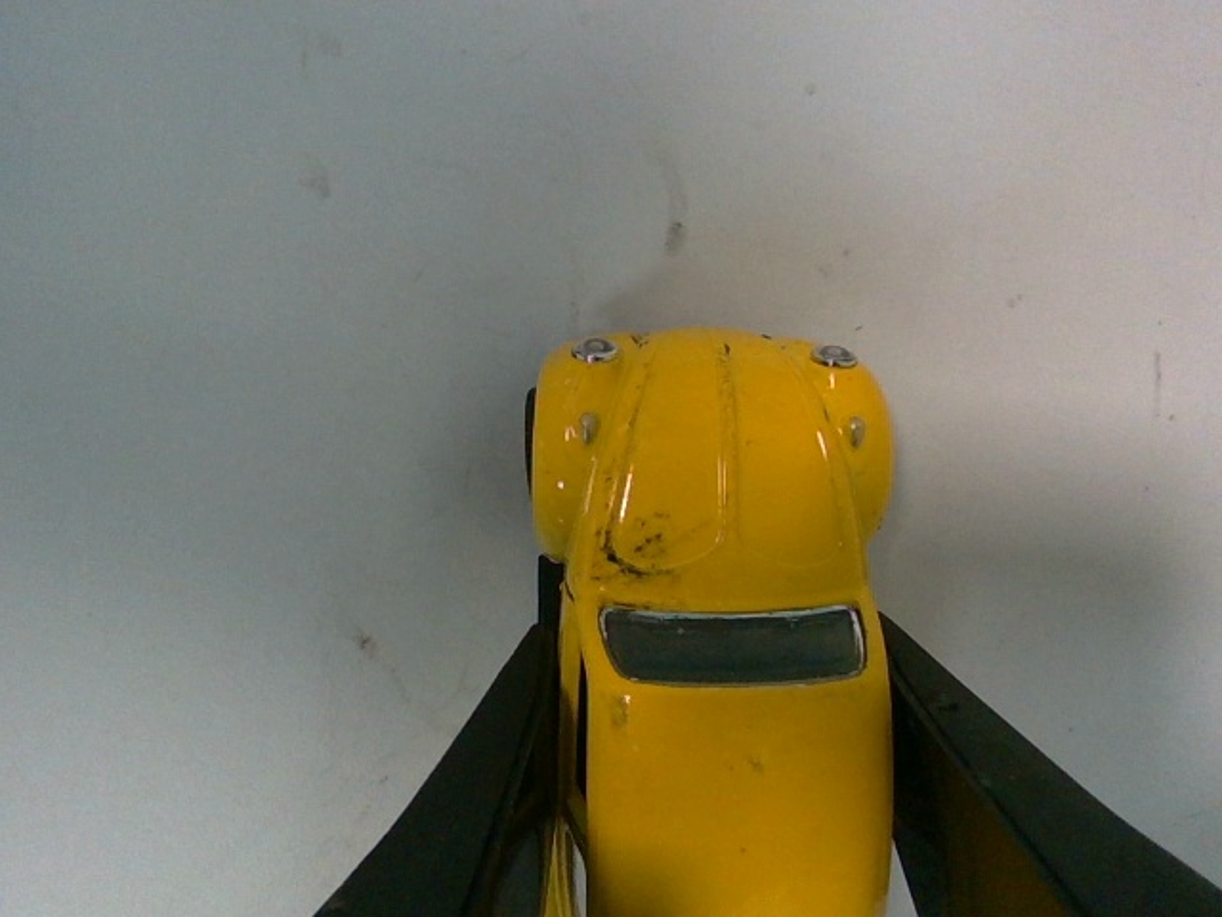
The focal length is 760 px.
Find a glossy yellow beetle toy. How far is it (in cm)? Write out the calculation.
Pixel: (711, 467)
Edge pixels: (560, 622), (879, 622)
Apparent size = 879 − 560 = 319 px
Real size ≈ 3.5 cm
Distance = focal length × real size ÷ apparent size = 760 × 3.5 ÷ 319 = 8.3 cm
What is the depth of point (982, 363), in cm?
12.1
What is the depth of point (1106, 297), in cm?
12.4
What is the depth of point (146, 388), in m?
0.109
